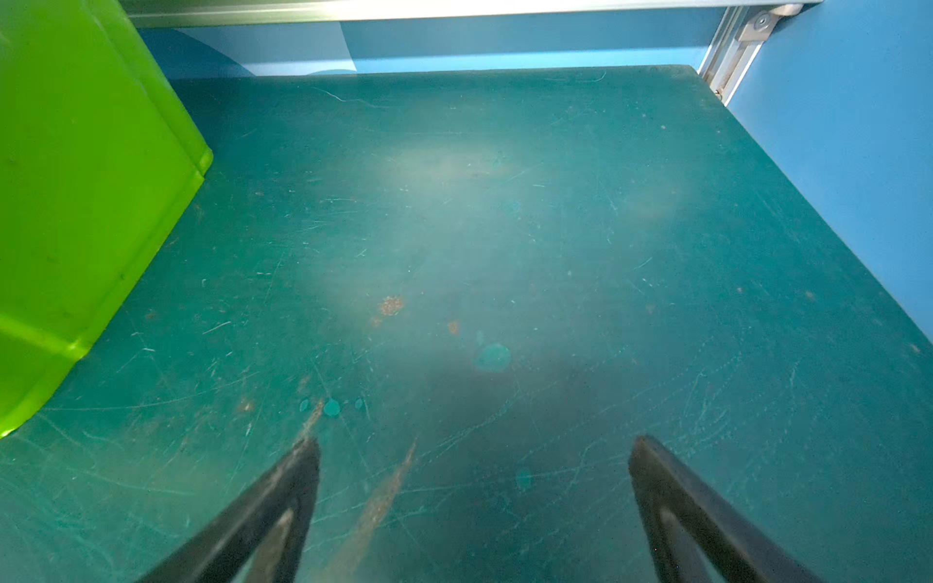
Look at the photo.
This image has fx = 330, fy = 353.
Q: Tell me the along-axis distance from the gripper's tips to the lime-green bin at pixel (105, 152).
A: 0.138 m.
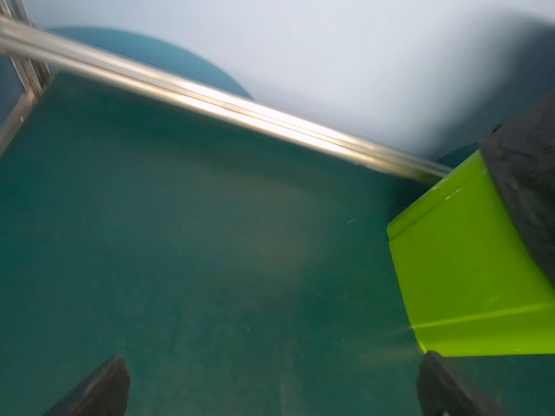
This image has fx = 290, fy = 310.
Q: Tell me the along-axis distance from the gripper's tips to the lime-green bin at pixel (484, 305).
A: 0.199 m.
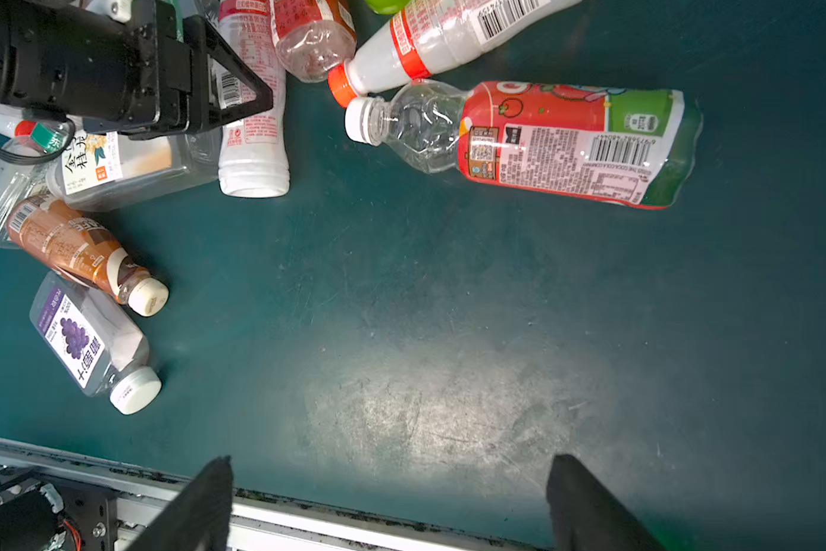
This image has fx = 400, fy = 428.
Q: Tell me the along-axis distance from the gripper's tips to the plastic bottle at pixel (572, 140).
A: 0.161 m.
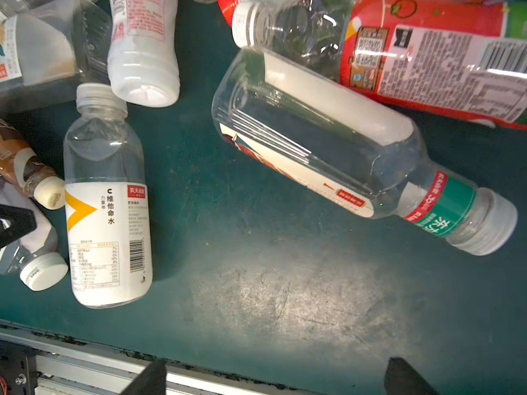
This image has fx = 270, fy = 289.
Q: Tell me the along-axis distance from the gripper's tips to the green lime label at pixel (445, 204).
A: 0.093 m.
